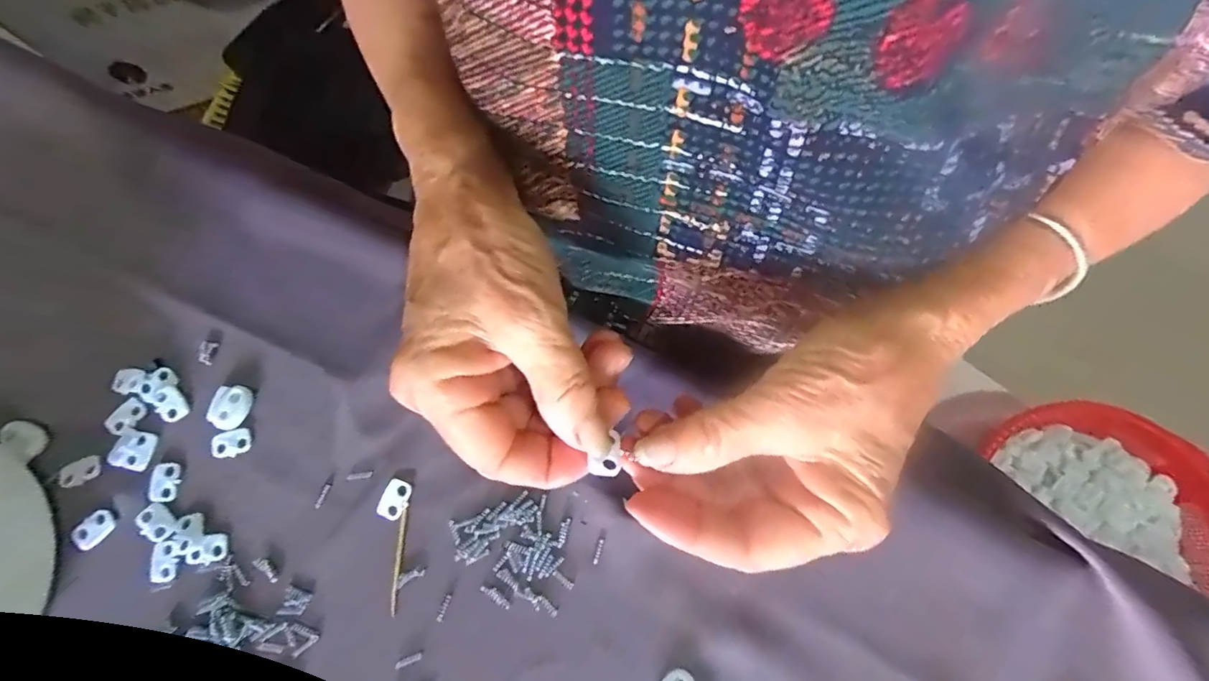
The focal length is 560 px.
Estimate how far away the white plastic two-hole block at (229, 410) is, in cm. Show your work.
Edges: (208, 408), (251, 408)
True span ~ 2.2 cm
Apparent span = 251 - 208 = 43 px
Depth = focal length * true span / apparent span = 560 * 2.2 / 43 = 28.7 cm
